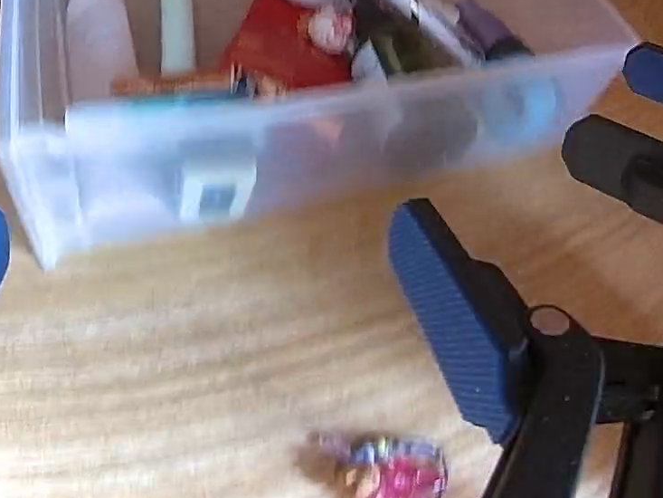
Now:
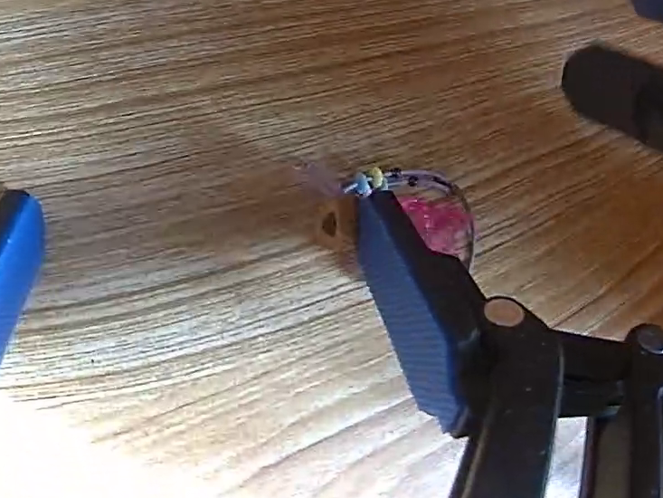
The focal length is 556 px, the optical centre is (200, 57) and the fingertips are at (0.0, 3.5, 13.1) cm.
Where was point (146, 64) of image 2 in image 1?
[200, 359]
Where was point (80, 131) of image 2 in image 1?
[151, 418]
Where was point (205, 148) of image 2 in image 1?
[249, 426]
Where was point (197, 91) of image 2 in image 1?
[242, 380]
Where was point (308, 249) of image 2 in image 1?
[325, 497]
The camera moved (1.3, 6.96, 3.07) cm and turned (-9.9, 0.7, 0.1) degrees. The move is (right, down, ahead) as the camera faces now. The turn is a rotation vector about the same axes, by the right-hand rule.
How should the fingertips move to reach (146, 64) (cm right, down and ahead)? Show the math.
Same point in image 1: (200, 359)
Lens distortion: too large to triangulate
Depth by eye ≈ 15.3 cm
Right of the camera = (x − centre x) × depth / focal length = (146 − 200) × 15.3 / 556 = -1.5 cm
Down from the camera = (y − centre y) × depth / focal length = (64 − 57) × 15.3 / 556 = 0.2 cm
Offset = (right, down, depth) − fingertips = (-1.5, 0.2, 15.3) − (0.0, 3.5, 13.1) = (-1.5, -3.3, 2.2) cm
Would the fingertips close on that exact spot? no
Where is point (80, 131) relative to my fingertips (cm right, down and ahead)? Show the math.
Same point in image 1: (151, 418)
Lens distortion: too large to triangulate
Depth by eye ≈ 14.0 cm
Right of the camera = (x − centre x) × depth / focal length = (80 − 200) × 14.0 / 556 = -3.0 cm
Down from the camera = (y − centre y) × depth / focal length = (131 − 57) × 14.0 / 556 = 1.9 cm
Offset = (right, down, depth) − fingertips = (-3.0, 1.9, 14.0) − (0.0, 3.5, 13.1) = (-3.0, -1.6, 0.9) cm
Would the fingertips close on that exact spot? maybe
